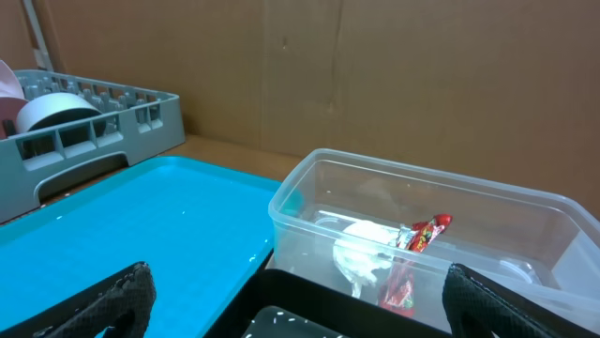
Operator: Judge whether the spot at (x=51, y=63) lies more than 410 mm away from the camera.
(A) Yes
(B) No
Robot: (A) Yes
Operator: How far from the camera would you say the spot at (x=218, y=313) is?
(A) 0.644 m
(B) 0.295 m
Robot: (B) 0.295 m
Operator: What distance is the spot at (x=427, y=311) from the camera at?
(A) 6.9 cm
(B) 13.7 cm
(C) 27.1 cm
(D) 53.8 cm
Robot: (C) 27.1 cm
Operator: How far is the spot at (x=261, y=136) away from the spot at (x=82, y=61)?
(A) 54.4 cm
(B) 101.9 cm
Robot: (A) 54.4 cm
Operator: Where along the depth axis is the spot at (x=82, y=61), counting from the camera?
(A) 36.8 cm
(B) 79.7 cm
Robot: (B) 79.7 cm
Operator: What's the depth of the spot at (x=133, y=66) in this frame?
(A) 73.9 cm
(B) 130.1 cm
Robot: (A) 73.9 cm
